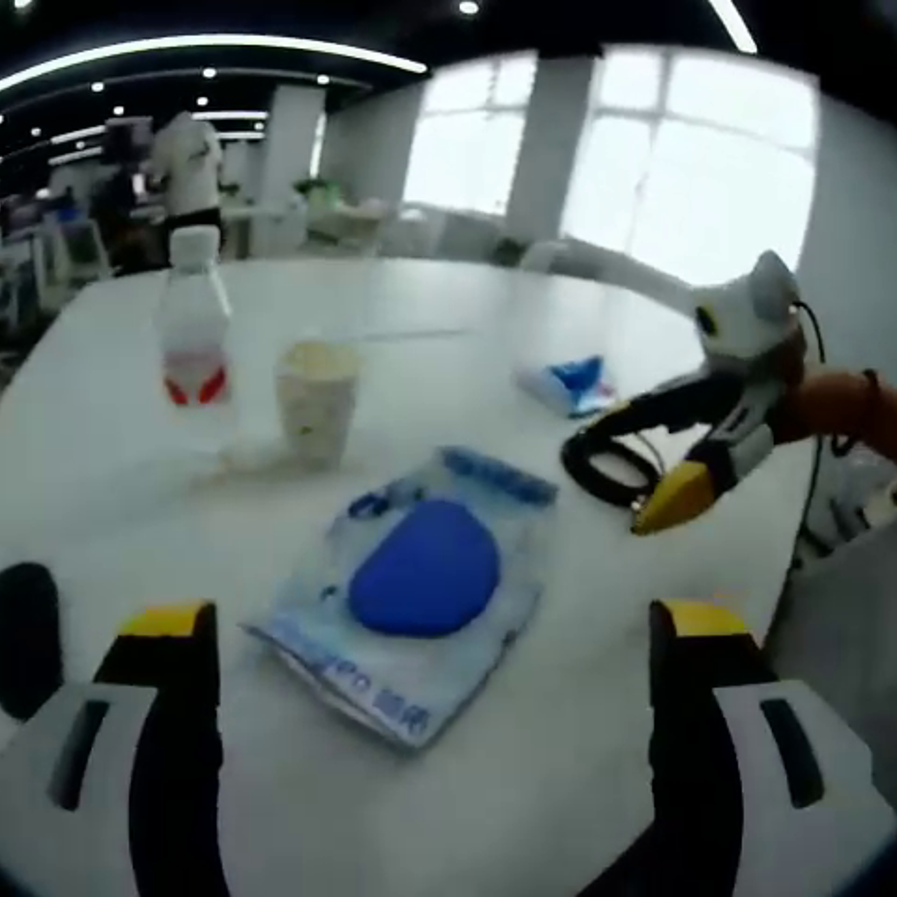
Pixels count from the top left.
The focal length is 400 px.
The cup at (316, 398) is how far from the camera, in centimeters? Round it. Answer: 26 cm
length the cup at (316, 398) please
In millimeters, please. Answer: 95 mm
